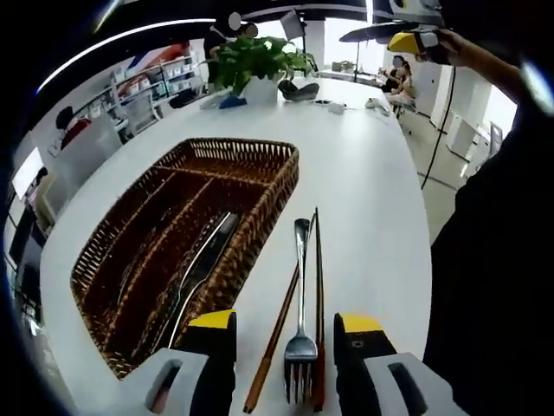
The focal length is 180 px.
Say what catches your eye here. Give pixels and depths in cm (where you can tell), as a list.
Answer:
- potted plant [255,60]
- white table [363,191]: 26.2 cm
- brown chopstick [275,338]: 14.4 cm
- silver fork [300,295]: 17.2 cm
- brown wicker basket [260,186]: 19.9 cm

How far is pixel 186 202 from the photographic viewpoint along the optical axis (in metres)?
0.246

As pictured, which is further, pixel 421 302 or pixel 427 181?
pixel 427 181

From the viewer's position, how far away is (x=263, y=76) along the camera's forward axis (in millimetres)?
495

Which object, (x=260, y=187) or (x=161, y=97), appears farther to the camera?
(x=161, y=97)

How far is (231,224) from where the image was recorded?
0.218m

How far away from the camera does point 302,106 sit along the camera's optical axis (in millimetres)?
557

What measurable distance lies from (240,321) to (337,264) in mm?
117

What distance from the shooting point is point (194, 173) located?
226 mm

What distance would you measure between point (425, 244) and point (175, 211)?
0.361 m

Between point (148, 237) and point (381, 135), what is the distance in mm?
557

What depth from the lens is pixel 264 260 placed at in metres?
0.197

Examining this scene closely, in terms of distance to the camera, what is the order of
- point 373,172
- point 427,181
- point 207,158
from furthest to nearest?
1. point 427,181
2. point 207,158
3. point 373,172

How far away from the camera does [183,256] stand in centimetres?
19.0

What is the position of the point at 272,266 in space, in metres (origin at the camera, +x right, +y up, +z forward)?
(-0.016, -0.045, 0.193)

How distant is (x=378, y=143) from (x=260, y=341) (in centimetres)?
45.2

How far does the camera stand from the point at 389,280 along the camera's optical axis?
17.4 cm

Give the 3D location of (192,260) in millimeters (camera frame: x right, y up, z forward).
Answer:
(-108, -41, 186)
